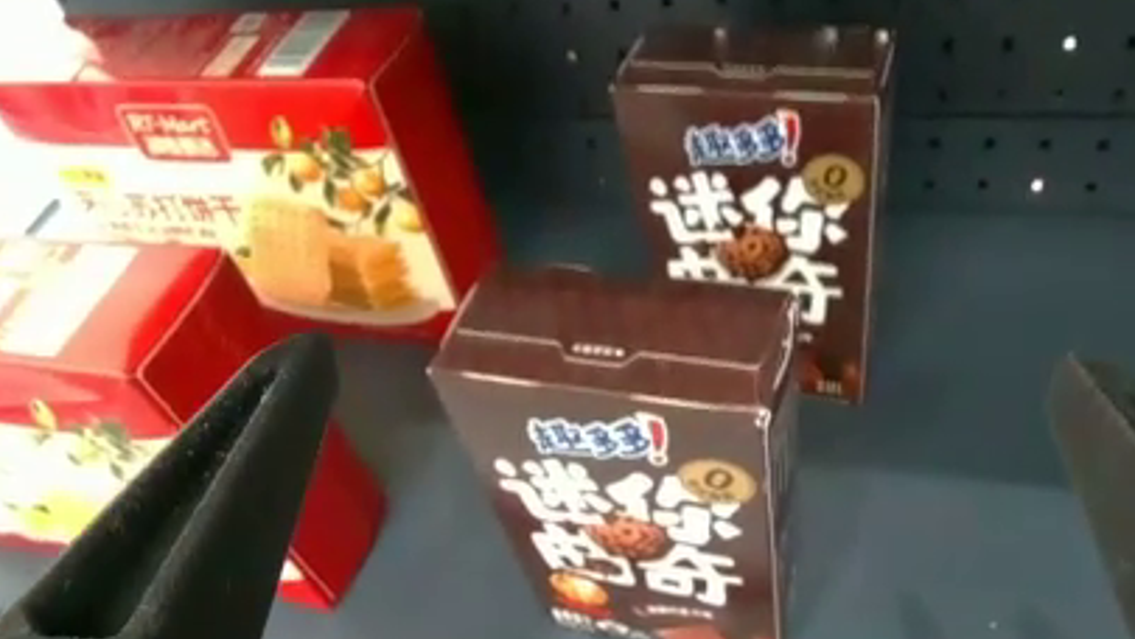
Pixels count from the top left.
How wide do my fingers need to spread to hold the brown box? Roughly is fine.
87 millimeters
